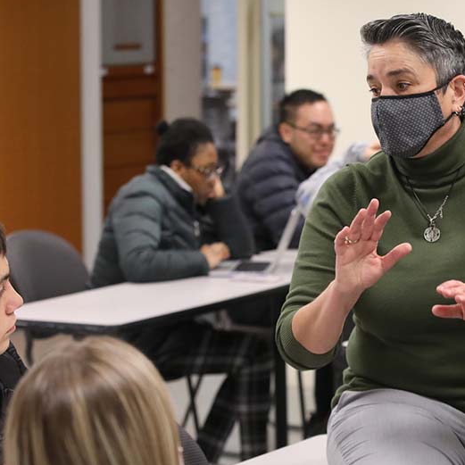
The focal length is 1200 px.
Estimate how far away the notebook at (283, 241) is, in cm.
414.1
